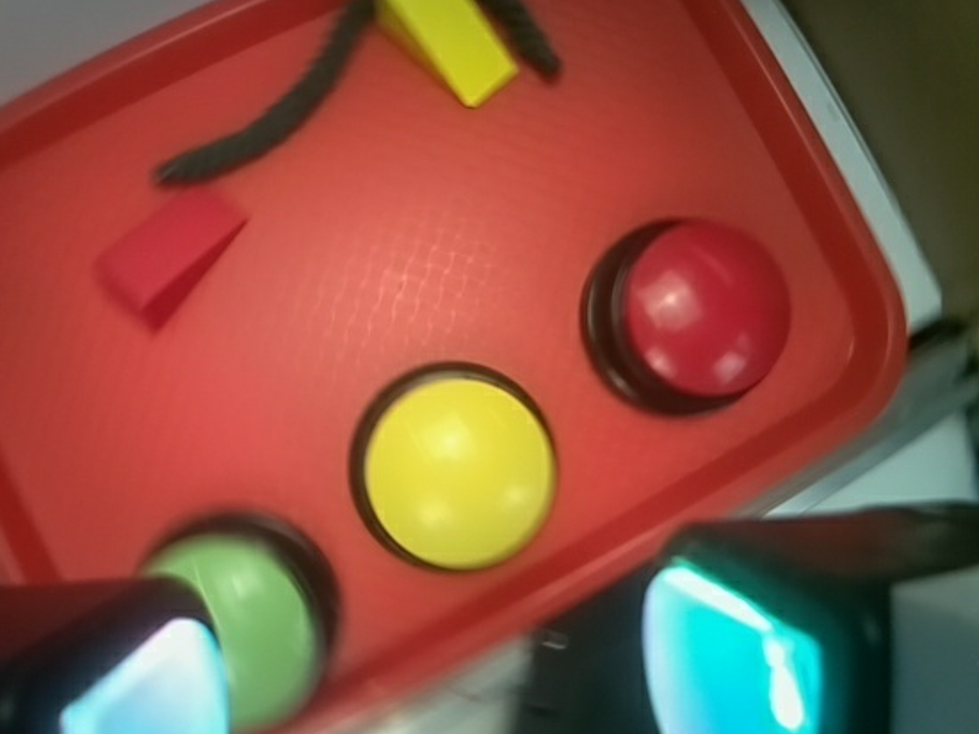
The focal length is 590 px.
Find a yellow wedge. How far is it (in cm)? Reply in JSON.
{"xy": [442, 31], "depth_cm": 25.3}
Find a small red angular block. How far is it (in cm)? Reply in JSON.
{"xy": [168, 259], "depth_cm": 24.6}
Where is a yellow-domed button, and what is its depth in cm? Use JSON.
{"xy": [456, 471], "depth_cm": 22.1}
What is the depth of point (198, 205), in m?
0.251
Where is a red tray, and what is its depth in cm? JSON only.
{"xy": [347, 305], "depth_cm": 26.0}
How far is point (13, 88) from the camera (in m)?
0.248
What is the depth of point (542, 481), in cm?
22.8
